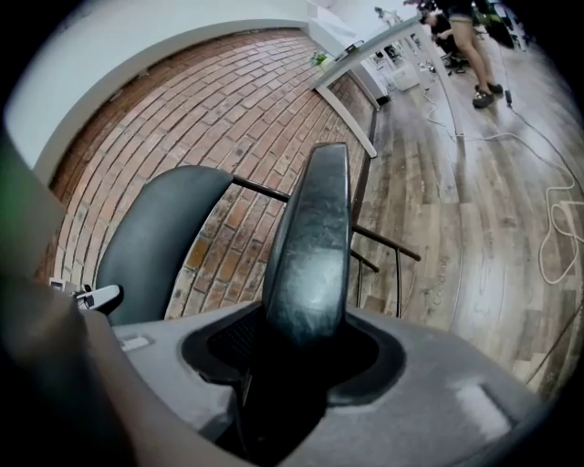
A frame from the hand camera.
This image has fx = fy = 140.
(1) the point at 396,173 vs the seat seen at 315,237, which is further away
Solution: the point at 396,173
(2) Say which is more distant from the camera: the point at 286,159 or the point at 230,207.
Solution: the point at 286,159
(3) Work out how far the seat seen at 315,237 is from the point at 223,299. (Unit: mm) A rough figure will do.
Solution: approx. 506 mm
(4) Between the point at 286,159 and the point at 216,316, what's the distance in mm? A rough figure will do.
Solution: approx. 657 mm
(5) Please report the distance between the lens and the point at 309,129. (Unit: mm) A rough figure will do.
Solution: approx. 671 mm
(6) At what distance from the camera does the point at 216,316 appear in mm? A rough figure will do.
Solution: approx. 72 mm
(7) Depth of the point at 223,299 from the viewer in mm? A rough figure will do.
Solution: approx. 453 mm
